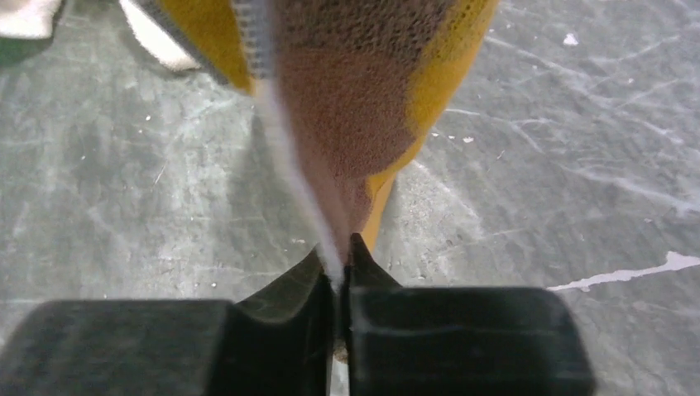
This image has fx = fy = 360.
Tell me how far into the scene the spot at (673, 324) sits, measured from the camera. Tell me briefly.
The camera is 18.2cm from the spot at (673, 324).
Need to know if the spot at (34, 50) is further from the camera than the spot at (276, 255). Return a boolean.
true
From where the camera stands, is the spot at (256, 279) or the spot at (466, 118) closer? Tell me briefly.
That's the spot at (256, 279).
